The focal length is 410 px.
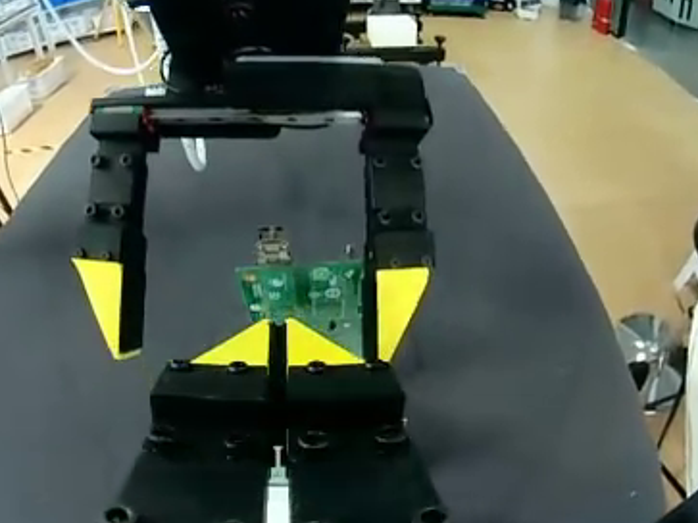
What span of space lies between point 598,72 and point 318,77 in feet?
10.496

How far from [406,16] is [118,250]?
2.502m

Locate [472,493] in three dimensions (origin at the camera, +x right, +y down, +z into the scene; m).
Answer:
(0.086, 0.160, 0.233)

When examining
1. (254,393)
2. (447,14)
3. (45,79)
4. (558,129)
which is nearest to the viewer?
(254,393)

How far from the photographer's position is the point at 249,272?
0.586 feet

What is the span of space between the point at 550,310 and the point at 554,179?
1.521m

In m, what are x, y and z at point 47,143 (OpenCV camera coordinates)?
(-1.908, -0.670, 1.976)

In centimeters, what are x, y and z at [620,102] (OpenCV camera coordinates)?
(181.1, -89.4, 206.7)

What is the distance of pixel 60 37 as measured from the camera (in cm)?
314.1

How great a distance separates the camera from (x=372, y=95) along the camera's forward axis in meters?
0.138

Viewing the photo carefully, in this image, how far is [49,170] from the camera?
472mm

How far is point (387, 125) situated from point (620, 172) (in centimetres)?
201.4

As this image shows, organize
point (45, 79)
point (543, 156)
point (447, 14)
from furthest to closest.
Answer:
point (447, 14)
point (45, 79)
point (543, 156)

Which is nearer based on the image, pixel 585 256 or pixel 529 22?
pixel 585 256

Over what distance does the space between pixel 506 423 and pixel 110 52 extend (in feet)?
13.075

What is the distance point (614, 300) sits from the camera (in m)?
1.194

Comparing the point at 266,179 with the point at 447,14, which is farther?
the point at 447,14

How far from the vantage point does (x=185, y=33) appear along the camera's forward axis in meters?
0.114

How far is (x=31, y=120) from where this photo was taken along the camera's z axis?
221.8 cm

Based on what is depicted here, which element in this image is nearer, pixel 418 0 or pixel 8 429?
pixel 8 429

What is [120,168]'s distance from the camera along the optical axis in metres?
0.133

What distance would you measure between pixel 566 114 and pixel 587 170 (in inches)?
20.85

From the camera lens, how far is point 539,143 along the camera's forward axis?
1.779 meters
